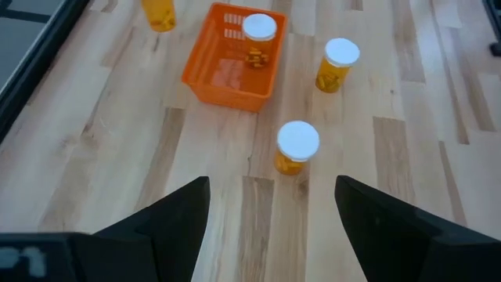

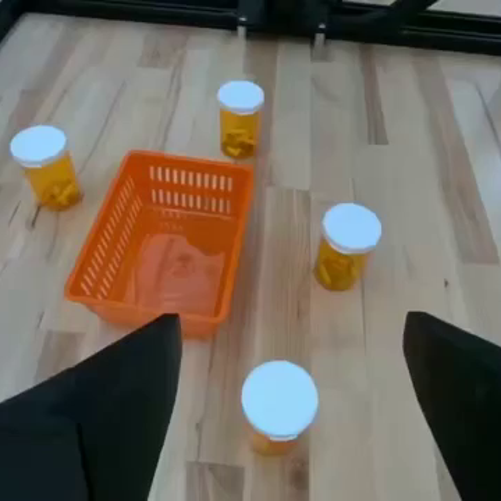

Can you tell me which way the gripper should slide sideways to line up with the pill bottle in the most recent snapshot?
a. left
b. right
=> b
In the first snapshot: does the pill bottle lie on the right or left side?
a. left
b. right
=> b
